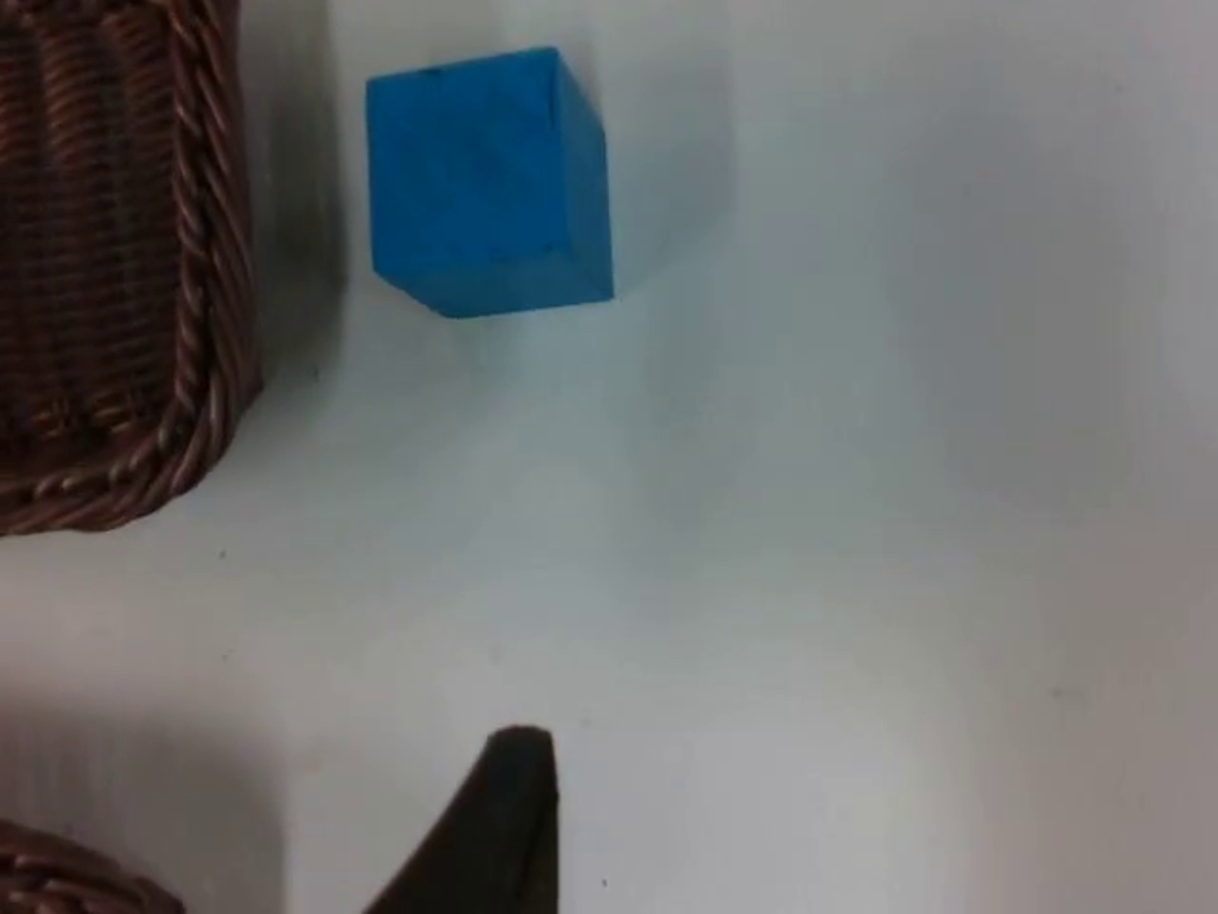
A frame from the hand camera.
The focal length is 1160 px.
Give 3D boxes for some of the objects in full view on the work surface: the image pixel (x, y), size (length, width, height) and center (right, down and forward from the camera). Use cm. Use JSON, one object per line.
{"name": "blue cube", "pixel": [490, 185], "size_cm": [5.1, 5.0, 5.0], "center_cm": [-2.7, -6.5, 29.9]}

